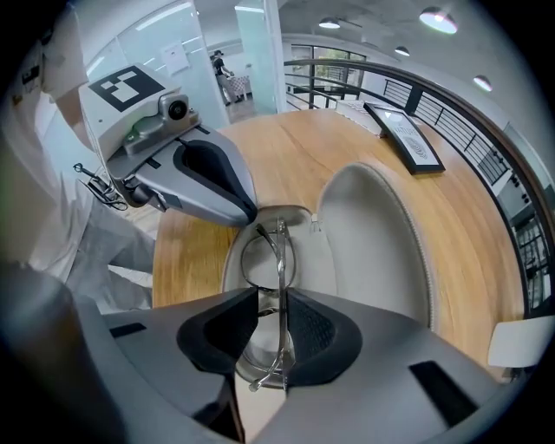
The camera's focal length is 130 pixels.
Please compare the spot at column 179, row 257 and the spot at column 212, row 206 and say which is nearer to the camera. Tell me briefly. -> The spot at column 212, row 206 is the nearer one.
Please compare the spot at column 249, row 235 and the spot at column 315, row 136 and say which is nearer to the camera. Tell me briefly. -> The spot at column 249, row 235 is the nearer one.
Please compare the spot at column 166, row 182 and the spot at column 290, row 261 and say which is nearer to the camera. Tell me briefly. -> The spot at column 166, row 182 is the nearer one.
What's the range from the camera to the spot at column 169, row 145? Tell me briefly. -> The spot at column 169, row 145 sits about 89 mm away.
